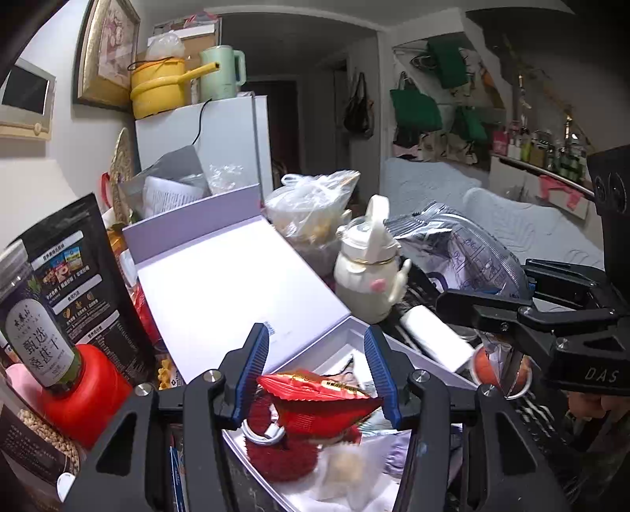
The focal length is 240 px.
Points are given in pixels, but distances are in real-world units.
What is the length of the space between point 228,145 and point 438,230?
86.5 centimetres

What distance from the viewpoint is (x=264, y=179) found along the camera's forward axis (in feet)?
2.922

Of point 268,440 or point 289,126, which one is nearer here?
point 268,440

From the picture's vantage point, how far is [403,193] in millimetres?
833

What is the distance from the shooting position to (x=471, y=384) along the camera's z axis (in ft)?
0.676

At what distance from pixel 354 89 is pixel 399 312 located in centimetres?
219.8

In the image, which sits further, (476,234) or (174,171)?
(174,171)

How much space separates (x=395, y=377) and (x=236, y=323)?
224mm

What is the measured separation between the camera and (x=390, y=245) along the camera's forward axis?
31.3cm

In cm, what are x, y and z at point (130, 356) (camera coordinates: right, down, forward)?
(-22.9, 11.2, 22.3)

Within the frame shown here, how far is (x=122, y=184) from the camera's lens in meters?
0.367

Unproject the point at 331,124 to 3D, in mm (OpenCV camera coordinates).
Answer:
(227, -1819, 2707)

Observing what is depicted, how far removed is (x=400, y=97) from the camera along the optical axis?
1.384 metres

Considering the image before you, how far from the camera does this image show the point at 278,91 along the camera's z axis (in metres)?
2.895

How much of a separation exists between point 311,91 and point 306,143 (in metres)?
0.842

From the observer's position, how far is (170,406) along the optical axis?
0.062 m

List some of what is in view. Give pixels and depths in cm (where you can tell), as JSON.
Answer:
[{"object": "crumpled red foil packet", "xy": [319, 402], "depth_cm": 8.4}, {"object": "matte black pouch", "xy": [85, 276]}, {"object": "crinkled clear plastic bag", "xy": [311, 205]}, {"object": "red lid", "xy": [85, 390]}, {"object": "glossy cream teapot-shaped bottle", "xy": [366, 280], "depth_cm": 32.0}, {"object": "open lavender box", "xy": [236, 276], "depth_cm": 30.7}]

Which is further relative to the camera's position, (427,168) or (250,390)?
(427,168)
